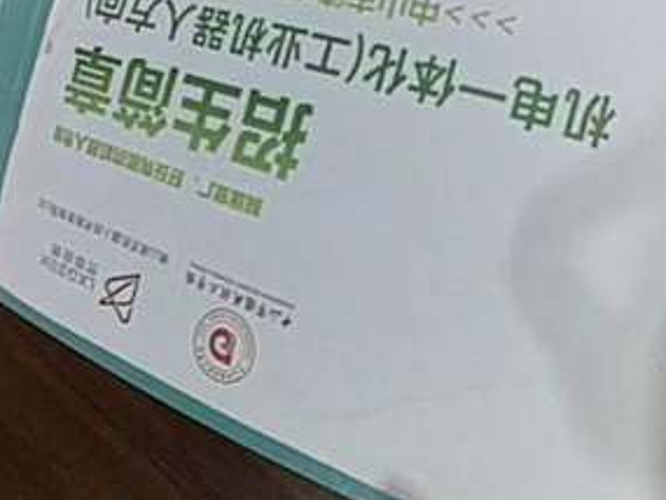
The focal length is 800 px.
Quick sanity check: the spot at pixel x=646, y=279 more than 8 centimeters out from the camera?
yes
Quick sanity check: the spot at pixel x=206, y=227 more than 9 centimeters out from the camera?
yes
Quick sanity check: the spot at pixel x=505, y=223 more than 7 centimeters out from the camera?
yes
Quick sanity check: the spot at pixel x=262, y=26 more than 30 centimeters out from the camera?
no
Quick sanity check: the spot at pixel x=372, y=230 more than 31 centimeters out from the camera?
no
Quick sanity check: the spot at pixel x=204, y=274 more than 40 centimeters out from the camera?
no
